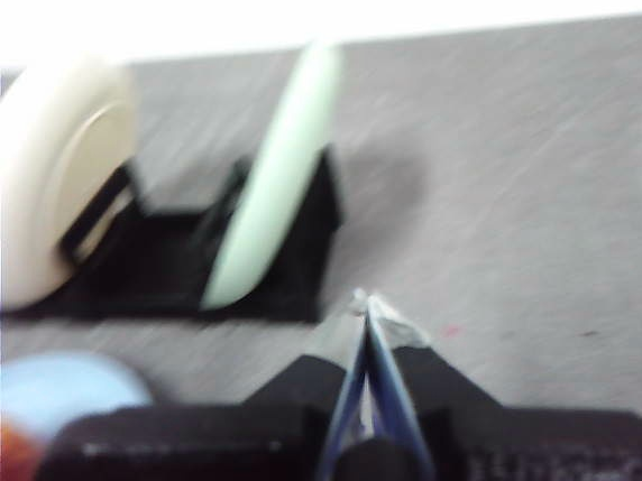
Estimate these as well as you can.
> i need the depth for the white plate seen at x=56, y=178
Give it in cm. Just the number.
32.1
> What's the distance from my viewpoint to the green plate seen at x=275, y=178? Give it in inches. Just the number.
10.4
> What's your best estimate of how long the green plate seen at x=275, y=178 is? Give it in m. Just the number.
0.175
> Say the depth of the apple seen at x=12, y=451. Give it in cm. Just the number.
25.0
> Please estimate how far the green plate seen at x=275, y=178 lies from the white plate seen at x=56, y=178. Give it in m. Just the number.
0.159
